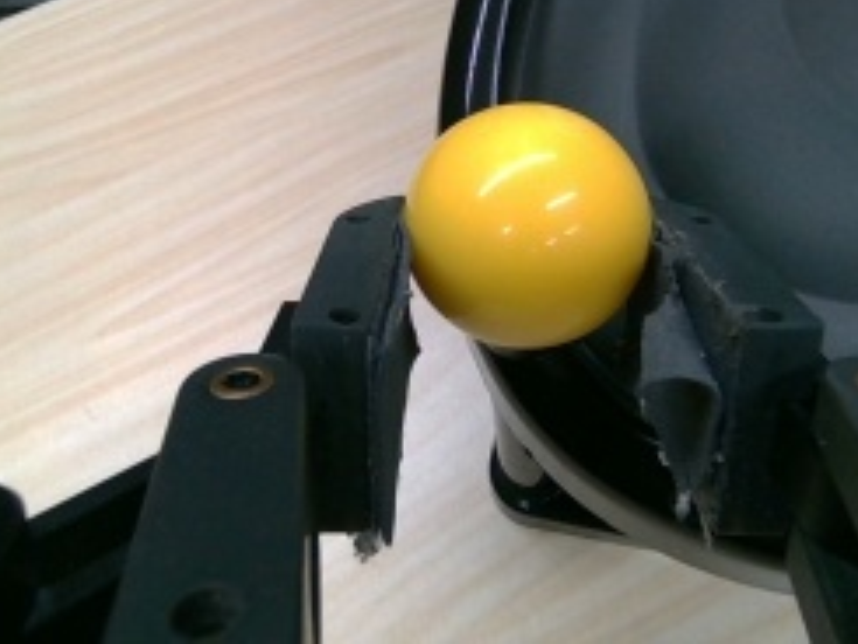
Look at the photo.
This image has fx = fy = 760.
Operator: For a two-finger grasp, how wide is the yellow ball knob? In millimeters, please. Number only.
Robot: 30
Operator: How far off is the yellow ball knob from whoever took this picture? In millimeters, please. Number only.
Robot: 89
